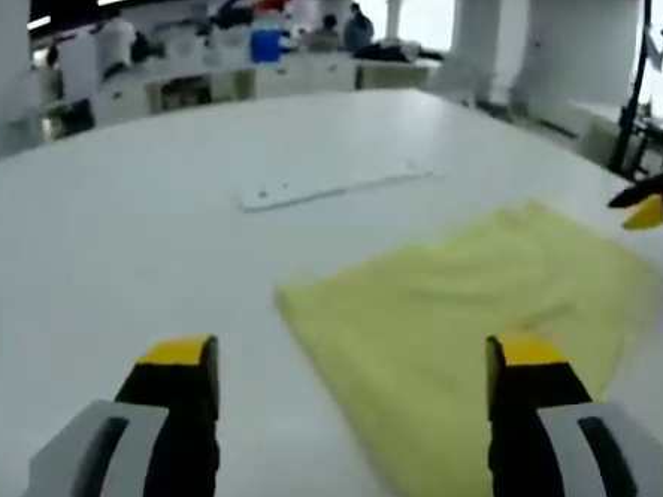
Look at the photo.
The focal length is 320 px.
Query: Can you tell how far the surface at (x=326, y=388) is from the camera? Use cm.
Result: Approximately 18.2 cm
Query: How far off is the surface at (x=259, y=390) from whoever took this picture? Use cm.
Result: Approximately 17.9 cm
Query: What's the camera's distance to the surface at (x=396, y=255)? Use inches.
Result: Approximately 11.0 in
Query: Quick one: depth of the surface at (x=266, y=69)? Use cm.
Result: Approximately 185.9 cm
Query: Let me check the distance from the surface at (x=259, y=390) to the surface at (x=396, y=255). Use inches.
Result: Approximately 6.5 in
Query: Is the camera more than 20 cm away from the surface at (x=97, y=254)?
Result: Yes
